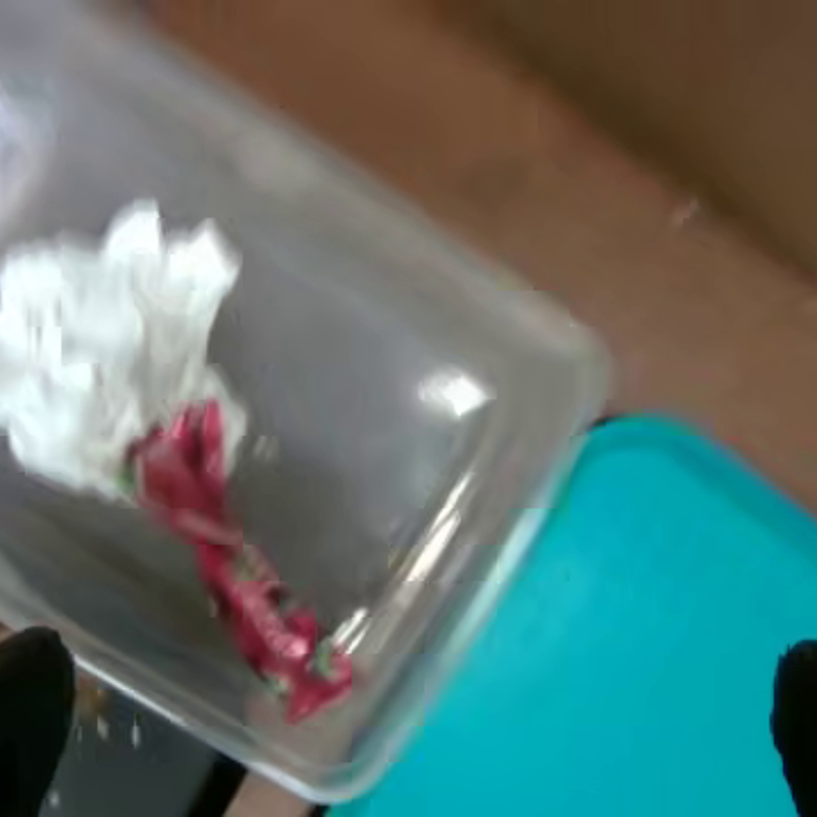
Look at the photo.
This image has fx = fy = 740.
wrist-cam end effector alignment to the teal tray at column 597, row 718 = 84 mm right / 220 mm down
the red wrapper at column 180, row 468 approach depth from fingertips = 189 mm
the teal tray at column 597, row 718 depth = 358 mm
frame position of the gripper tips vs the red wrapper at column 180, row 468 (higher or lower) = Lower
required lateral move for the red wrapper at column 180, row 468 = Left
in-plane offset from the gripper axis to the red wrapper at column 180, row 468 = 100 mm left / 81 mm down
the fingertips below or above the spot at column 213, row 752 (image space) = Above
